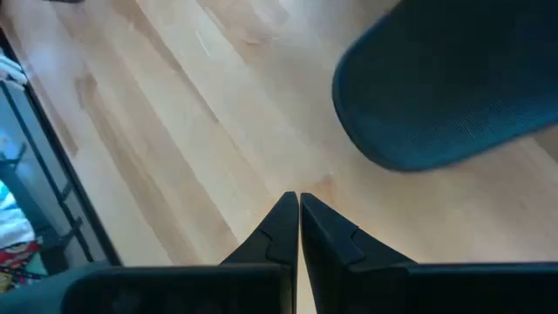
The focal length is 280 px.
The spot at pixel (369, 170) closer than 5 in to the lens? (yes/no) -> no
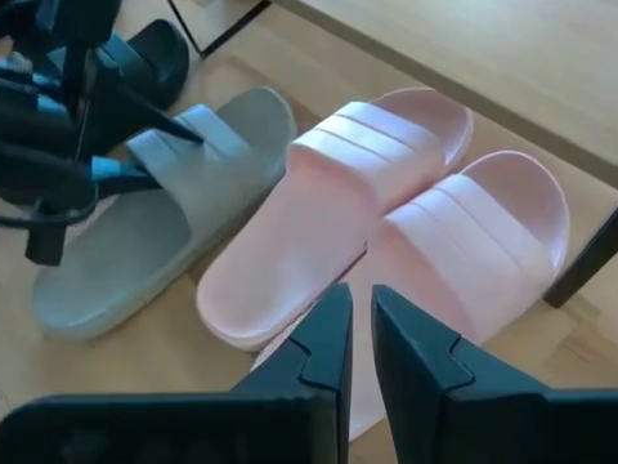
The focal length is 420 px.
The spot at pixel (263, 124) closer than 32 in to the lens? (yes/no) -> yes
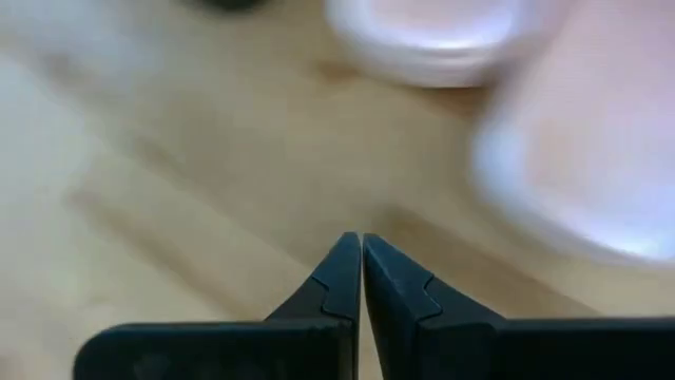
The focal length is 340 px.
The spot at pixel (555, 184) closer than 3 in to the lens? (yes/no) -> no
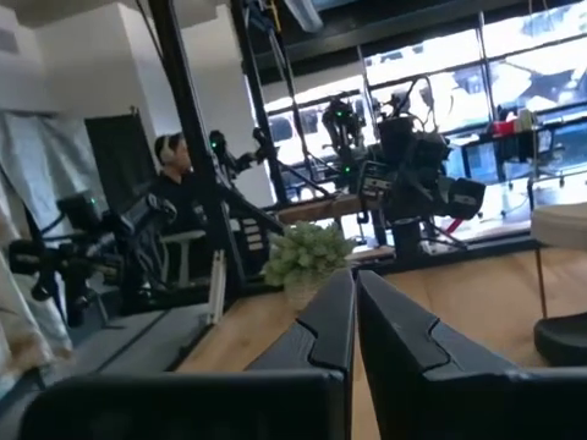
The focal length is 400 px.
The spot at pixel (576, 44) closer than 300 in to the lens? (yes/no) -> yes
